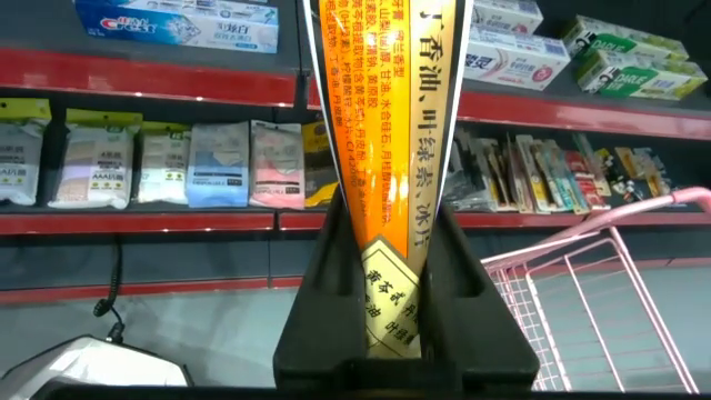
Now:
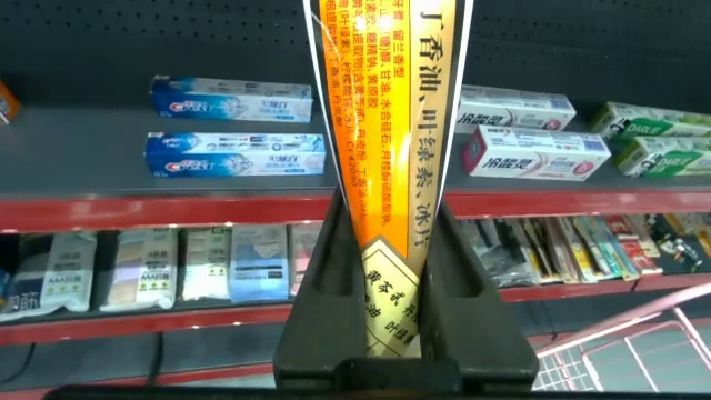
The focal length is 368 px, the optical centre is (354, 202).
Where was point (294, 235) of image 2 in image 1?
[257, 146]
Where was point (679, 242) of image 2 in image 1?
[630, 184]
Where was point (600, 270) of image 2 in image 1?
[554, 202]
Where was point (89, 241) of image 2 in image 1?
[34, 137]
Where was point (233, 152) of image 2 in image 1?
[177, 13]
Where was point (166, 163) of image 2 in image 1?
[100, 18]
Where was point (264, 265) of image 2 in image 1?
[224, 172]
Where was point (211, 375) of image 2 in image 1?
[173, 287]
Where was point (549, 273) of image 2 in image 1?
[506, 202]
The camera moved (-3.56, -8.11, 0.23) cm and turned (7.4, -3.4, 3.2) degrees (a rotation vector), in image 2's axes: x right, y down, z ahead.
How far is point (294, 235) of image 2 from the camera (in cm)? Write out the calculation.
In image 1: (257, 146)
Lens distortion: small
Corrected for the turn = (257, 146) rotated by (-7.4, 3.4, -3.2) degrees = (279, 199)
Disparity in y = 199 − 235 = -36 px
Pixels from centre = 199 − 202 = -3 px
Depth = (focal length × move down − pixels from centre × move ahead) ÷ disparity = (368 × (-8.11) − (-3) × 0.23) ÷ (-36) = (-2984.48 − (-0.69)) ÷ (-36) = -2983.79 ÷ (-36) = 82.9 cm
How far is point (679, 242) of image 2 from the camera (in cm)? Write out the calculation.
In image 1: (630, 184)
Lens distortion: small
Corrected for the turn = (630, 184) rotated by (-7.4, 3.4, -3.2) degrees = (665, 215)
Disparity in y = 215 − 242 = -27 px
Pixels from centre = 215 − 202 = 13 px
Depth = (focal length × move down − pixels from centre × move ahead) ÷ disparity = (368 × (-8.11) − 13 × 0.23) ÷ (-27) = (-2984.48 − 2.99) ÷ (-27) = -2987.47 ÷ (-27) = 110.6 cm
